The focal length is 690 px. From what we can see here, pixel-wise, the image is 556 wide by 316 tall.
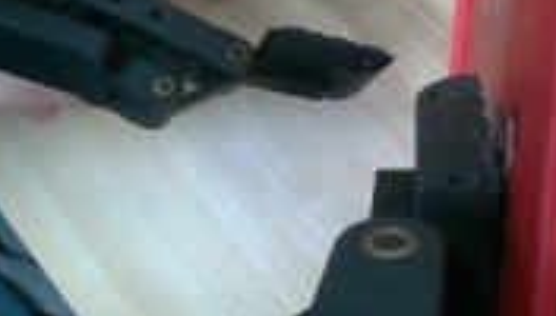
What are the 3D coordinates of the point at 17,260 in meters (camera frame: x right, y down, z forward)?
(-0.122, 0.048, 0.374)

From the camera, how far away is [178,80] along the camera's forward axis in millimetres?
192

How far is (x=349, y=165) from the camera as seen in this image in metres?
0.247

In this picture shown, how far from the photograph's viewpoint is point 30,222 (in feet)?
1.060

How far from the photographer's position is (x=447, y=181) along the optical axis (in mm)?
78

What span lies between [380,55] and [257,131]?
0.067 m

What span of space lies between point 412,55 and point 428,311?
180 mm

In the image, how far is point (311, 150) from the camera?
25.4cm

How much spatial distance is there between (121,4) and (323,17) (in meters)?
0.086

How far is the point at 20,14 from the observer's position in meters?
0.176

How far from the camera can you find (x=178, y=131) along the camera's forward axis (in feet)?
0.926

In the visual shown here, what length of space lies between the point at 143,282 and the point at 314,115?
100 mm

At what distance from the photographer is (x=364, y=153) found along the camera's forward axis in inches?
9.59

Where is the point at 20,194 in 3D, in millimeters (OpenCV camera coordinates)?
(-105, 14, 325)

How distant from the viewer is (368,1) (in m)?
0.239

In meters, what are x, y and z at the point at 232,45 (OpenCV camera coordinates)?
(-0.012, -0.031, 0.193)

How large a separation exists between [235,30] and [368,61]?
73 mm

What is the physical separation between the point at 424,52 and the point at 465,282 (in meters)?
0.162
